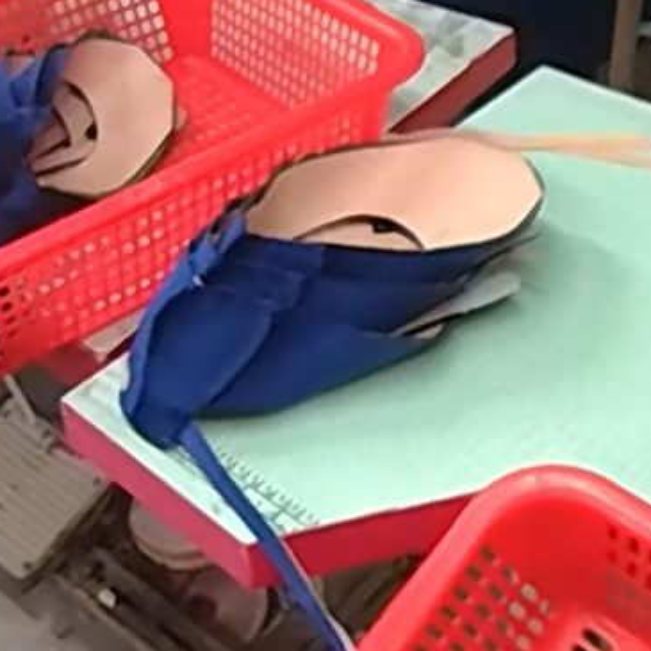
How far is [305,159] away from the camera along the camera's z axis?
719 mm

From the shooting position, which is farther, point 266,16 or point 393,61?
point 266,16

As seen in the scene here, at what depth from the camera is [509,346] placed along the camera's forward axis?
2.271ft

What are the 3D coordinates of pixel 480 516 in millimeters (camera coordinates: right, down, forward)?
(78, 95, 591)

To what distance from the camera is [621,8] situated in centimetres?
147.0

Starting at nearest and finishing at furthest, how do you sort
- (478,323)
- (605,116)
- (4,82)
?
(478,323) → (4,82) → (605,116)

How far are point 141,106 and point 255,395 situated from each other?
0.303 metres

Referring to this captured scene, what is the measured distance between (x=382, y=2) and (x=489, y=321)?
422mm

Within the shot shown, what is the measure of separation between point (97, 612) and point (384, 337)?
86.3cm

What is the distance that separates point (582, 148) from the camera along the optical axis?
0.825 m

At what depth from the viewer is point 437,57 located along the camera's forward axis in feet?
3.032

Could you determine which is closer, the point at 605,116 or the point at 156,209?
the point at 156,209

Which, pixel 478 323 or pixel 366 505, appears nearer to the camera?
pixel 366 505

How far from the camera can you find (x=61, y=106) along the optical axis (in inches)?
32.60

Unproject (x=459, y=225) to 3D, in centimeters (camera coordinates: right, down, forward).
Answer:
(8.2, -6.2, 69.5)

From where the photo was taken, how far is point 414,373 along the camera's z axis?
0.676 m

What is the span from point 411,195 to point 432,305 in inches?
3.38

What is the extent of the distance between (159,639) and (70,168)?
2.238ft

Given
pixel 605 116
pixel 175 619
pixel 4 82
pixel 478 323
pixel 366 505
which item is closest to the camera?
pixel 366 505

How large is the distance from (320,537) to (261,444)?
0.229 feet

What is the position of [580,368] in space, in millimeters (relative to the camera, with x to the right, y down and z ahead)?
(150, 24, 679)

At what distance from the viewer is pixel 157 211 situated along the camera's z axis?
2.189ft

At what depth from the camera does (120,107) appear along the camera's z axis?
83.9 centimetres
